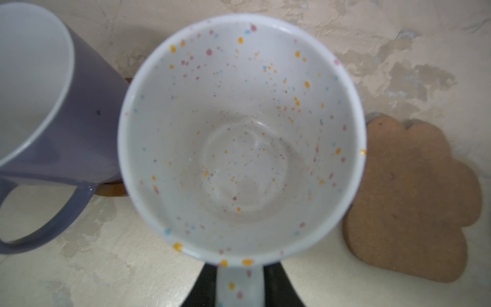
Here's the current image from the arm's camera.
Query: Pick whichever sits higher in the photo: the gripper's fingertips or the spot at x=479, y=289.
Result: the gripper's fingertips
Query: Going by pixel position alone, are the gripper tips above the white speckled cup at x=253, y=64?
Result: no
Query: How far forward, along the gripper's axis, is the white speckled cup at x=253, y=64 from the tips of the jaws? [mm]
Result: 34 millimeters
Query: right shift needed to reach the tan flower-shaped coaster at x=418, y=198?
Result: yes
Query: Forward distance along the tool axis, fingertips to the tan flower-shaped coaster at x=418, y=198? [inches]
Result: 1.9 inches
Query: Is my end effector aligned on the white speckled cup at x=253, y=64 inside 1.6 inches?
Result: no
